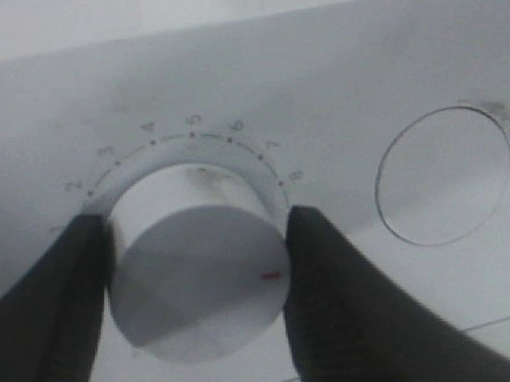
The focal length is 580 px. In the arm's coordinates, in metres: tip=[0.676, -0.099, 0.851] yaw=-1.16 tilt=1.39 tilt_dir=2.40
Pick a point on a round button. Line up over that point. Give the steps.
Round button: pixel (443, 174)
Where the gripper would land: (185, 257)
Error right in the image ≈ -0.009 m, ignoring height (the point only appears right of the landing spot because of the viewpoint)
Error up in the image ≈ 0.000 m
Image right, in the arm's axes = (cos(yaw), sin(yaw)) = (cos(-1.16), sin(-1.16)) = (0.399, -0.917)
Image up, in the arm's axes = (-sin(yaw), cos(yaw)) = (0.917, 0.399)
Move = error right × image right + error up × image up = -0.009 × (0.399, -0.917) + 0.000 × (0.917, 0.399) = (-0.004, 0.008) m
Target = tip + move = (0.676, -0.099) + (-0.004, 0.008) = (0.672, -0.091) m
Length of the move = √((-0.004)² + 0.008²) = 0.009 m
Lined up before the move (within 0.02 m)? 0.009 < 0.02, so yes
